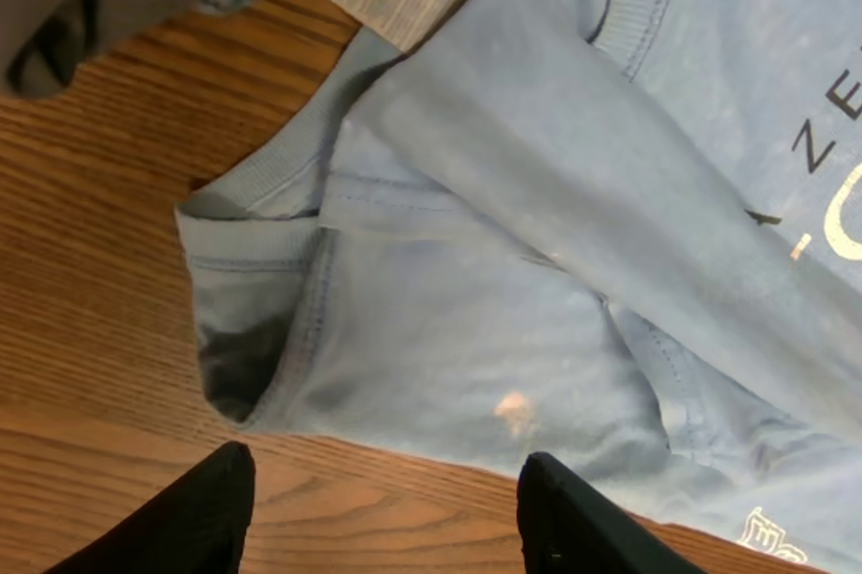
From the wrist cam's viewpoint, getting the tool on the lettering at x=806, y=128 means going up.
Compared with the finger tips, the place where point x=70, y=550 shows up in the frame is lower.
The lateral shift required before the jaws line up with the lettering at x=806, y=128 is 5 inches to the right.
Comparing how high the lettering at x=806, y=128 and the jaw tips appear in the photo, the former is higher.
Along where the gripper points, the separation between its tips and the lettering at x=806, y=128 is 4 inches.
